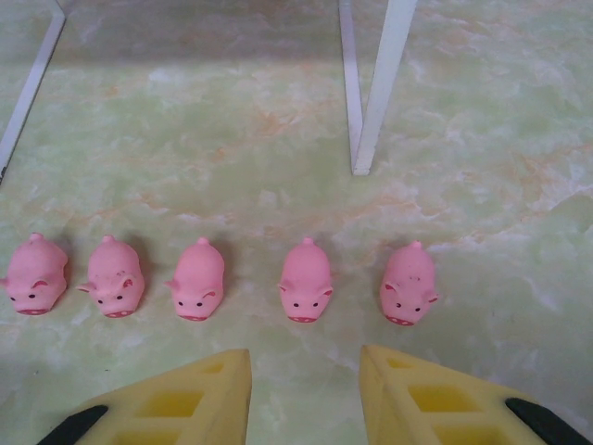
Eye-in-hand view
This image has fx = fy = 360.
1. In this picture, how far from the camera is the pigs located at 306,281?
8.4 inches
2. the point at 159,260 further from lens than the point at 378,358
yes
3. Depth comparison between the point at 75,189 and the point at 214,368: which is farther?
the point at 75,189
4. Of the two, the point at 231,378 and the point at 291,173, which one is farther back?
the point at 291,173
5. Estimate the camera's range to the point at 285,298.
8.5 inches
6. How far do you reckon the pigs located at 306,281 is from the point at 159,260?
4.2 inches
